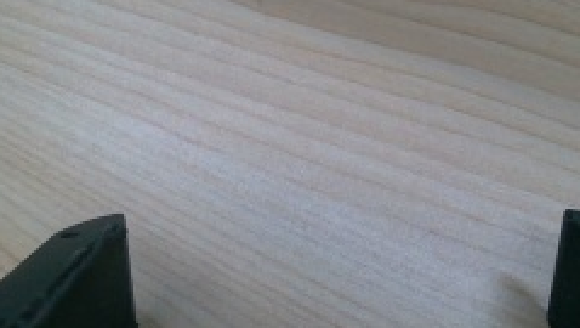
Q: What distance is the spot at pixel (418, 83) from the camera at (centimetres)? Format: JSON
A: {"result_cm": 13.3}
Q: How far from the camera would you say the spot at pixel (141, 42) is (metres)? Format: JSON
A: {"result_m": 0.141}
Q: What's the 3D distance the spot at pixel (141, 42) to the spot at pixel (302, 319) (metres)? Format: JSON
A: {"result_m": 0.084}
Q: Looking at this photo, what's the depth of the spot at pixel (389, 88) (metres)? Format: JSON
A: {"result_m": 0.132}
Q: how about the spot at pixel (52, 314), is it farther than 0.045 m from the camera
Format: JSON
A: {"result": true}
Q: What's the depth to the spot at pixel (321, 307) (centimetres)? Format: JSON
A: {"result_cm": 10.3}
